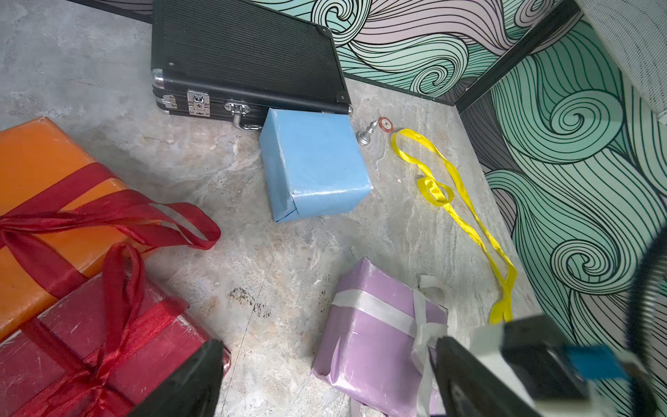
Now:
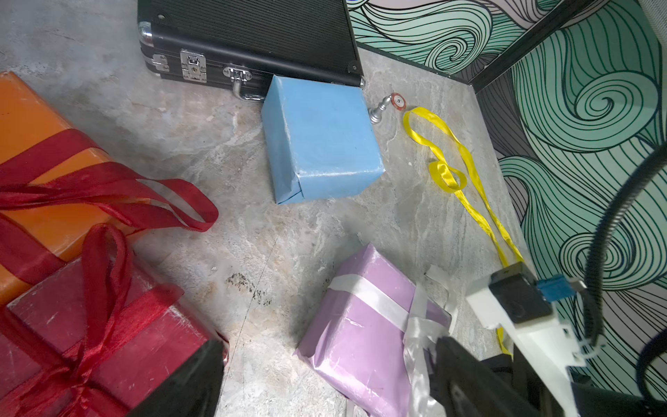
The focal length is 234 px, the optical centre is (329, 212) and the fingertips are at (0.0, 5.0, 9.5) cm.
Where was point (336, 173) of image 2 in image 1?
[327, 192]
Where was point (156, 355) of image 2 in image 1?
[165, 361]
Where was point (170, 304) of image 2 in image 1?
[177, 314]
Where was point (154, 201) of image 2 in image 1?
[164, 222]
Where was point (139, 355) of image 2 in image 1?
[151, 360]
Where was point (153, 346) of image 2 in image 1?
[163, 352]
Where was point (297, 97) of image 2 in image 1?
[291, 125]
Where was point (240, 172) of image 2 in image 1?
[241, 194]
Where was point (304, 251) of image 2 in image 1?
[301, 265]
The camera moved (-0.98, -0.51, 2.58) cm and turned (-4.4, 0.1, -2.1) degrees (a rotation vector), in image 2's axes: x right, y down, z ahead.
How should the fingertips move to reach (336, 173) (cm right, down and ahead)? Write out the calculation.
Same point in image 1: (327, 192)
Lens distortion: small
With the camera's turn undone = (327, 192) rotated by (4.4, -0.1, 2.1) degrees = (328, 174)
Parallax in x = 328 - 336 = -8 px, too small to triangulate
Depth ≈ 28.3 cm
Right of the camera ≈ 0.9 cm
Down from the camera ≈ -4.4 cm
From the fingertips = (right, down, depth) - fingertips = (0.9, -4.4, 28.3) - (0.0, 5.0, 9.5) = (0.9, -9.4, 18.8) cm
Would the fingertips close on that exact spot? no
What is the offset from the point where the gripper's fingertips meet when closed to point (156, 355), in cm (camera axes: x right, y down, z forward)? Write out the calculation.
Same point in image 1: (165, 361)
Lens distortion: small
With the camera's turn undone = (165, 361) rotated by (4.4, -0.1, 2.1) degrees = (167, 331)
Parallax in y = 331 - 355 = -24 px
Pixels from centre = 331 - 212 = 119 px
Depth = (focal length * move down - pixels from centre * move ahead) / parallax = (234 * (-0.51) - 119 * 2.58) / (-24) = (-119.34 - 307.02) / (-24) = -426.36 / (-24) = 17.8 cm
Right of the camera ≈ -13.2 cm
Down from the camera ≈ 10.2 cm
From the fingertips = (right, down, depth) - fingertips = (-13.2, 10.2, 17.8) - (0.0, 5.0, 9.5) = (-13.2, 5.2, 8.3) cm
Would the fingertips close on that exact spot? no
